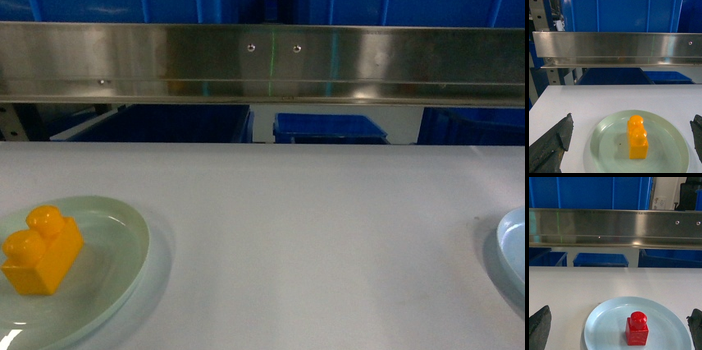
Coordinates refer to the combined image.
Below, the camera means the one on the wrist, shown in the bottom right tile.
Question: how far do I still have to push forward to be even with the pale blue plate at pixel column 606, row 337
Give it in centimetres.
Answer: 13.0

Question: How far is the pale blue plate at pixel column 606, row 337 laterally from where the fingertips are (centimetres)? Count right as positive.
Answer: -1.0

